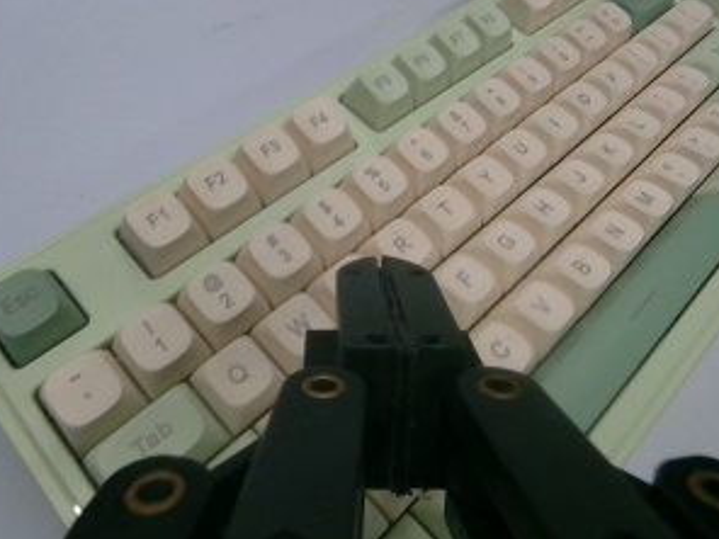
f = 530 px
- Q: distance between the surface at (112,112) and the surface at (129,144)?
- Measured in 3D, the distance from the surface at (112,112) to the surface at (129,144) is 0.020 meters.
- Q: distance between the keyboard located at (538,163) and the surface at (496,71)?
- Measured in 3D, the distance from the keyboard located at (538,163) to the surface at (496,71) is 0.048 meters.
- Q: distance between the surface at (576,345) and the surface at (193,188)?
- Measured in 3D, the distance from the surface at (576,345) to the surface at (193,188) is 0.110 meters.
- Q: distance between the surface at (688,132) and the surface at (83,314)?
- Measured in 3D, the distance from the surface at (688,132) to the surface at (83,314) is 0.202 meters.
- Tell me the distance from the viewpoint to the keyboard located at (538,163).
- The depth of the keyboard located at (538,163) is 0.171 meters.
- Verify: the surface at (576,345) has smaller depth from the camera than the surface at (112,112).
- yep
